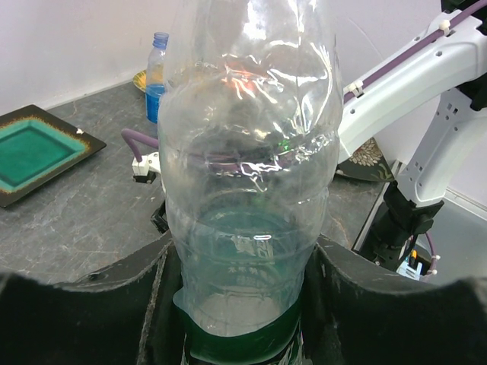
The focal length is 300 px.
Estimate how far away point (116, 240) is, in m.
0.479
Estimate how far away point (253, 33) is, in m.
0.079
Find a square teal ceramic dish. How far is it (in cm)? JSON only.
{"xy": [41, 144], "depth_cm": 56.8}
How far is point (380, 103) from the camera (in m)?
0.310
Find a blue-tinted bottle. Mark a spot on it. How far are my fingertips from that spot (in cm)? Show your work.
Where the fingertips would meet: at (244, 220), depth ≈ 14.9 cm
Blue-tinted bottle: at (154, 87), depth ≈ 58.0 cm
Forward = object depth - fingertip depth = 58.0 - 14.9 = 43.1 cm
Right of the fingertips ≈ -18.1 cm
Down from the fingertips ≈ -20.7 cm
Straight-line distance = √(forward² + right² + down²) = √(43.1² + (-18.1)² + (-20.7)²) = 51.1 cm
